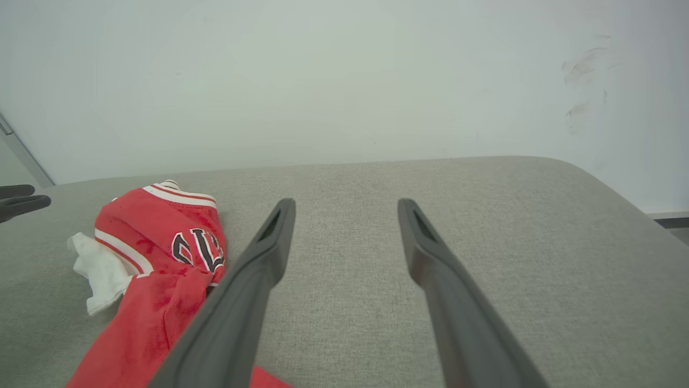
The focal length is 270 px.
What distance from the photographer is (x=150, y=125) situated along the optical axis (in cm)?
62.4

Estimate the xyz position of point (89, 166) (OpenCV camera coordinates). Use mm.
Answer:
(-704, -70, 703)

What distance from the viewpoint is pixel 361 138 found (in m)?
0.61

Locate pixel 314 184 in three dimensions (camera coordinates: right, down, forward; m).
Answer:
(-0.044, -0.011, 0.401)

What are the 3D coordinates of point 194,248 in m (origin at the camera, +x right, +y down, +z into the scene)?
(-0.132, 0.051, 0.232)

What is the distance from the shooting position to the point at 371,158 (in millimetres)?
631

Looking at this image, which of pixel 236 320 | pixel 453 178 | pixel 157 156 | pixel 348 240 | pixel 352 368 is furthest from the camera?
pixel 157 156

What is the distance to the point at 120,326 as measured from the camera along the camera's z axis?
16.8cm

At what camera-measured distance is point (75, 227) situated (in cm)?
36.3

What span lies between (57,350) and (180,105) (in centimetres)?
51.8

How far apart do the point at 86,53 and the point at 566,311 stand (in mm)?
904

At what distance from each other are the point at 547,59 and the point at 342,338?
2.030 feet

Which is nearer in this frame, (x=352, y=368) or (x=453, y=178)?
(x=352, y=368)

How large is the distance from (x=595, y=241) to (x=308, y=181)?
35.6 centimetres

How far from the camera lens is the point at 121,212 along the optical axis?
272mm

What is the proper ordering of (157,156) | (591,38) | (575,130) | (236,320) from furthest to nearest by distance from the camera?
(157,156), (575,130), (591,38), (236,320)

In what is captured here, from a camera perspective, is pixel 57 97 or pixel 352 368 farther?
pixel 57 97

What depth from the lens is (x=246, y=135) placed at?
0.62m

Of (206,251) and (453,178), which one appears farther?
(453,178)

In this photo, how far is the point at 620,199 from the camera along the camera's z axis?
335 millimetres

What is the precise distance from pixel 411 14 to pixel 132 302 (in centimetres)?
56.5

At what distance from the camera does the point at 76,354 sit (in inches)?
8.32

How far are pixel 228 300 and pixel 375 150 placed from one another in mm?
577
